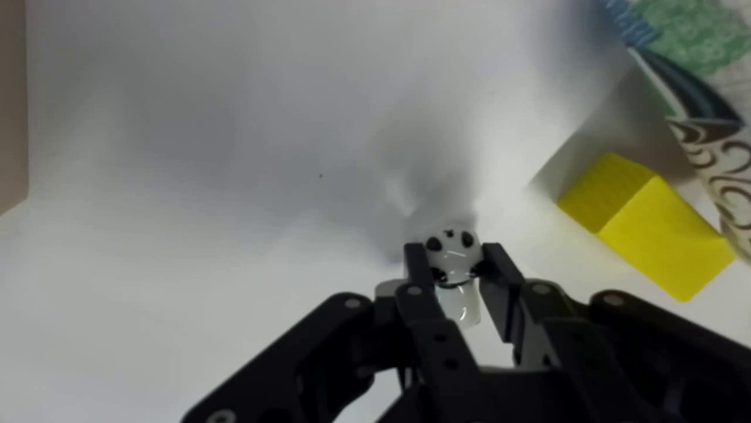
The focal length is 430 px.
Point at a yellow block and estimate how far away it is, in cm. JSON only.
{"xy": [622, 201], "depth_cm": 15.4}
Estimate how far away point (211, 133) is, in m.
0.149
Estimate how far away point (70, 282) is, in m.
0.166
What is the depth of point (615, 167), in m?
0.166
